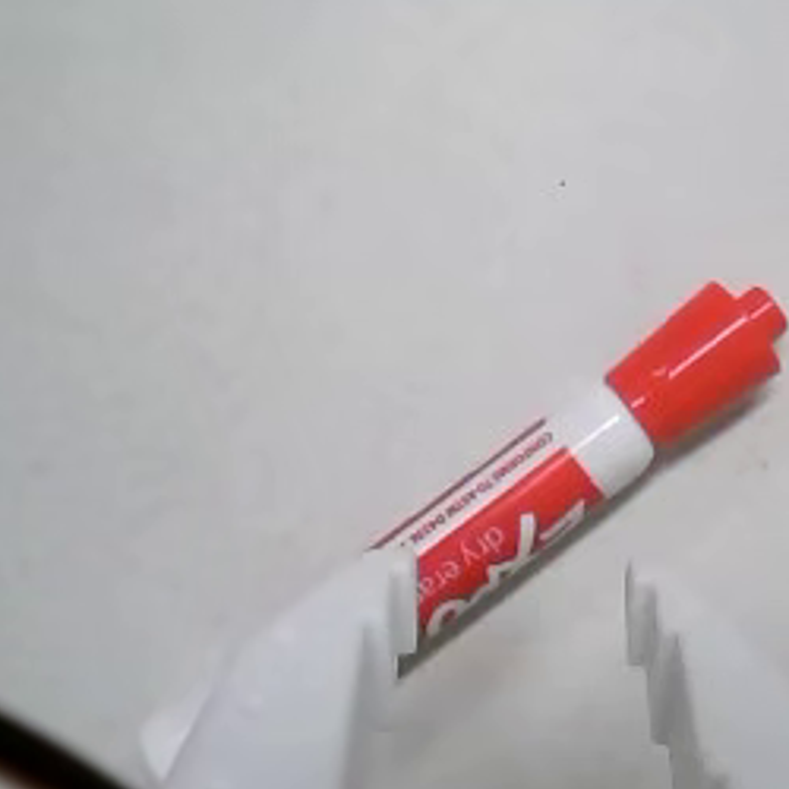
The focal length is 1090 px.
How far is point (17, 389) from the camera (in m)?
0.182
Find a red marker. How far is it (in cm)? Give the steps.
Position in the image: (708, 358)
Edge pixels: (557, 414), (617, 491)
Apparent span = √((617 − 557)² + (491 − 414)²) = 98 px
Real span ≈ 1.5 cm
Depth = focal length × real span / apparent span = 1090 × 1.5 / 98 = 16.7 cm
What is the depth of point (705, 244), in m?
0.178
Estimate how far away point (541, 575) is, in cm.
18.5
